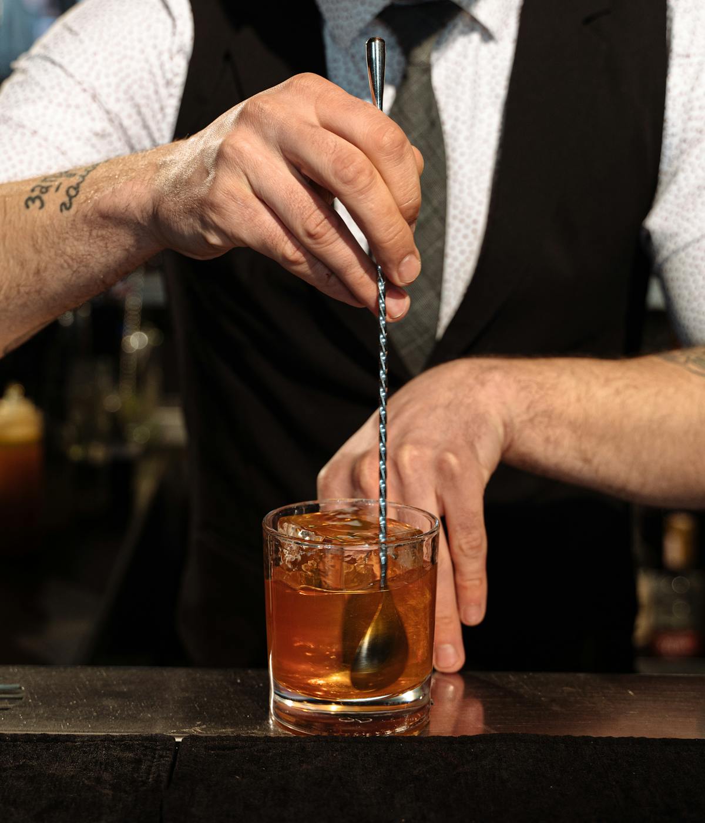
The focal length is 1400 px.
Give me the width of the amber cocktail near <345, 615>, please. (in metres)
0.074 metres
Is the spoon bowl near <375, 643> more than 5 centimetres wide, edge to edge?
no
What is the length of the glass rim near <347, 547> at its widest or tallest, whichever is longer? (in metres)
0.081 metres
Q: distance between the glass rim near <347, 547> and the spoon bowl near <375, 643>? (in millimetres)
46 millimetres
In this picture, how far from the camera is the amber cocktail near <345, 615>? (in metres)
0.612 metres
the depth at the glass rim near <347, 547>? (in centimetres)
60.3 centimetres
